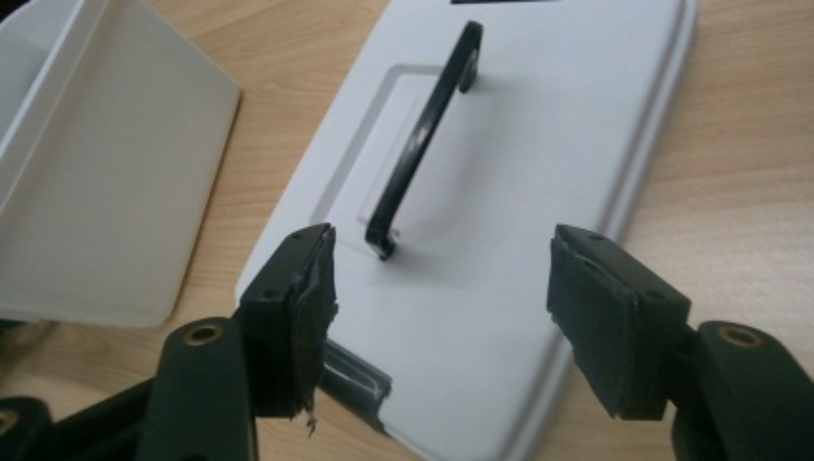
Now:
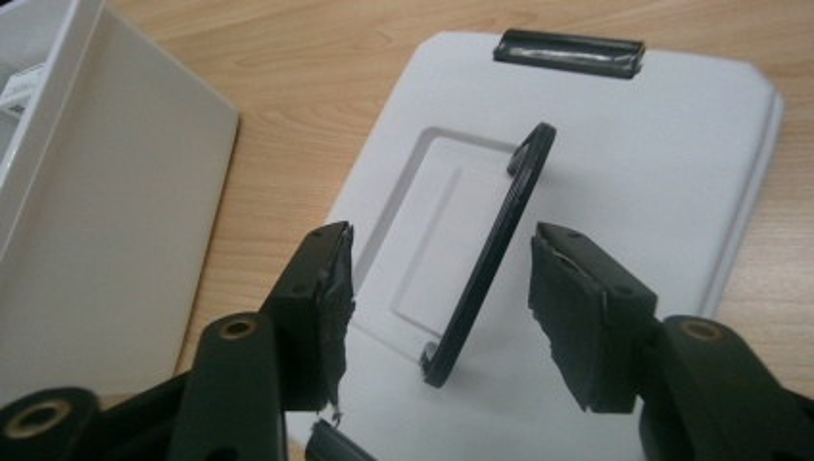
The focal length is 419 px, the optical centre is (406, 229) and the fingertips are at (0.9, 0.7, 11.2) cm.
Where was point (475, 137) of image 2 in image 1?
[432, 67]
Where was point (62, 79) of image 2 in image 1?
[76, 44]
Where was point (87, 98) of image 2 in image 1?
[98, 62]
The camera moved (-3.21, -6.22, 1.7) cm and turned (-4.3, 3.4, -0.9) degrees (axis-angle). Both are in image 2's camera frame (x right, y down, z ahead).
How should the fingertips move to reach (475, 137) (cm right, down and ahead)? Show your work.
Same point in image 1: (432, 67)
Lens distortion: small
Without the rotation = (432, 67) rotated by (4.3, -3.4, 0.9) degrees = (410, 30)
Shift in y = 30 - 137 = -107 px
Pixels from centre = 30 - 229 = -199 px
Depth = (focal length * move down - pixels from centre * move ahead) / shift = (419 * (-6.22) - (-199) * 1.7) / (-107) = (-2606.18 - (-338.3)) / (-107) = -2267.88 / (-107) = 21.2 cm
Right of the camera = (x - centre x) * depth / focal length = (475 - 406) * 21.2 / 419 = 3.5 cm
Down from the camera = (y - centre y) * depth / focal length = (137 - 229) * 21.2 / 419 = -4.7 cm
Offset = (right, down, depth) - fingertips = (3.5, -4.7, 21.2) - (0.9, 0.7, 11.2) = (2.6, -5.4, 10.0) cm
Between the fingers? no
